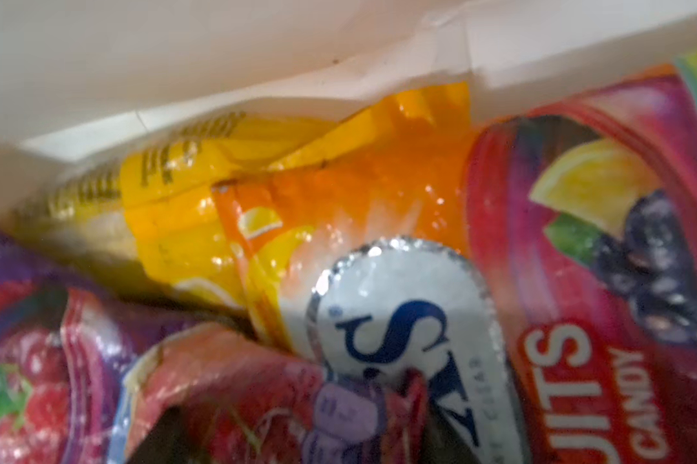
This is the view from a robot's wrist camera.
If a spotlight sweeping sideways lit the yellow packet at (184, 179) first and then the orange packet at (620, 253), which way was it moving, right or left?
Right.
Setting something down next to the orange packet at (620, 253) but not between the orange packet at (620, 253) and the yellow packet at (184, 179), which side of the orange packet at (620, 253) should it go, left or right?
Right.
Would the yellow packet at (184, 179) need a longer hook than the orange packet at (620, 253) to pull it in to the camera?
Yes.
